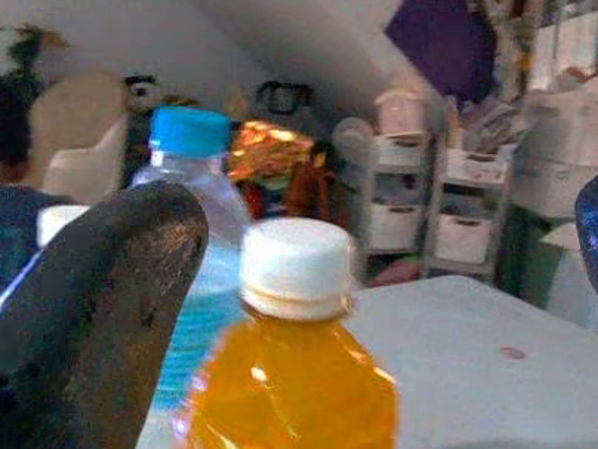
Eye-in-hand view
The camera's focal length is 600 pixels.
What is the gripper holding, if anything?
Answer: Nothing that can be clearly seen
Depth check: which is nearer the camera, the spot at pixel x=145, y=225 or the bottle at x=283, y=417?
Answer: the spot at pixel x=145, y=225
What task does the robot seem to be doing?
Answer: Probably picking up or moving bottles
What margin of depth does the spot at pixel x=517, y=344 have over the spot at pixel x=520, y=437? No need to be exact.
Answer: 0.16 m
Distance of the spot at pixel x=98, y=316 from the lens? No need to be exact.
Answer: 0.07 m
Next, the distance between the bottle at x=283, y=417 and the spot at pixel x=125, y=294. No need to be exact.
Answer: 0.09 m
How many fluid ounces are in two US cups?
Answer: Two US cups hold 16 US fluid ounces.
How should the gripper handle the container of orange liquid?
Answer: Grip it gently and keep it upright
